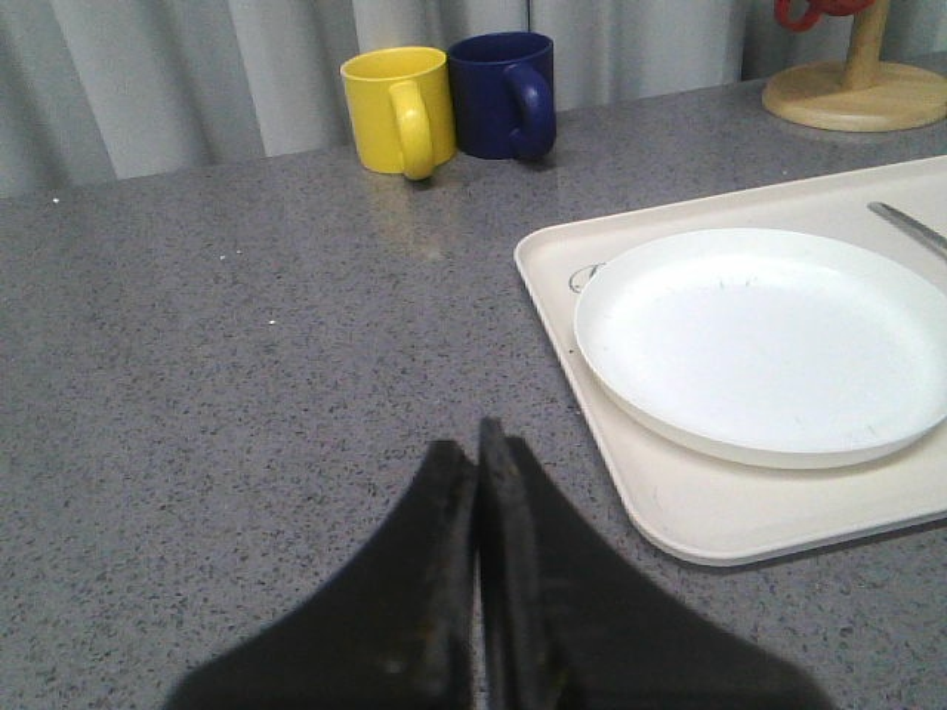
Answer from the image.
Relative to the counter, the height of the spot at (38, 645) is 0.0cm.
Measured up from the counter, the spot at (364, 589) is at 18.3cm.
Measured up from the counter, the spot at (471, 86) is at 6.1cm.
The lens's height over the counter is 24.7cm.
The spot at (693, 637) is 18.4cm above the counter.
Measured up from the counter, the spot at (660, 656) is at 18.6cm.
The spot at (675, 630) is 18.4cm above the counter.
